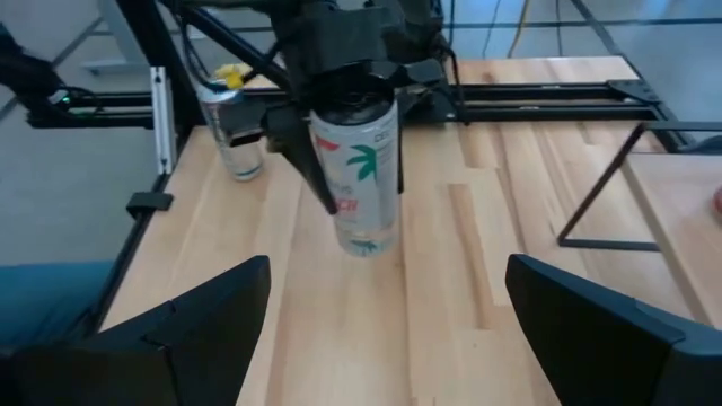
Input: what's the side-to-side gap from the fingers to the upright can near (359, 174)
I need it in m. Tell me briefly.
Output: About 0.009 m left, I think.
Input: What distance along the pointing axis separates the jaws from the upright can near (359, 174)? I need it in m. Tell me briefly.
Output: 0.152 m or so.
